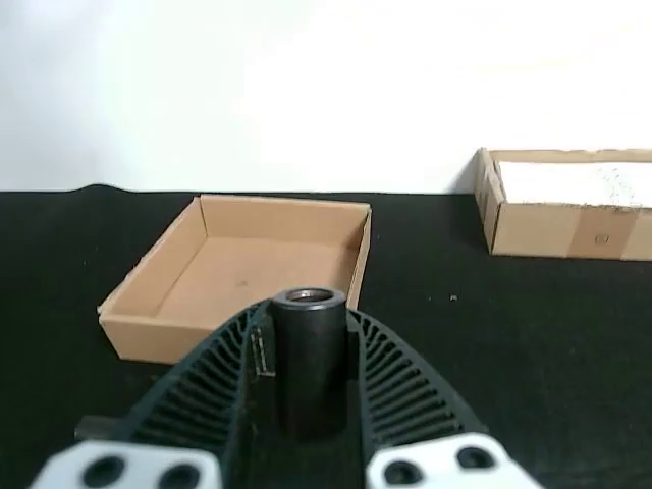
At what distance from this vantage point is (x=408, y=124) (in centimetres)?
43.8

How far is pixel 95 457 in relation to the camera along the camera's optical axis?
74 millimetres

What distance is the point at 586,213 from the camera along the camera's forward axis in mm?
357

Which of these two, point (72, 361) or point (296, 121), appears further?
point (296, 121)

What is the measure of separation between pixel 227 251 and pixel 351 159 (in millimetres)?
154

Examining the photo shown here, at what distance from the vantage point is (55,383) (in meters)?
0.315

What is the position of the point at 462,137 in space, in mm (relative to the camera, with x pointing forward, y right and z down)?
(440, 134, -96)

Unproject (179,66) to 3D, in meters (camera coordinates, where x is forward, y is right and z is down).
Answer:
(0.425, -0.129, -0.156)

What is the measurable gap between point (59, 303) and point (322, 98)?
0.944 ft

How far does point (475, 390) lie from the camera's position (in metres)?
0.284

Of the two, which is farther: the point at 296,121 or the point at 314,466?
the point at 296,121

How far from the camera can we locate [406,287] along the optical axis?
368 millimetres

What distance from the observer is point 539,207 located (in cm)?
35.8

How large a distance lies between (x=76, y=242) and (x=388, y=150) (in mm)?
316

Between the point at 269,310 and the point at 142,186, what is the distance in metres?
0.423

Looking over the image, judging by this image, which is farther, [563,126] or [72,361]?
[563,126]

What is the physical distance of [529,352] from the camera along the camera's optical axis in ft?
0.998

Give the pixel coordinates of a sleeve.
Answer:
[308,357]
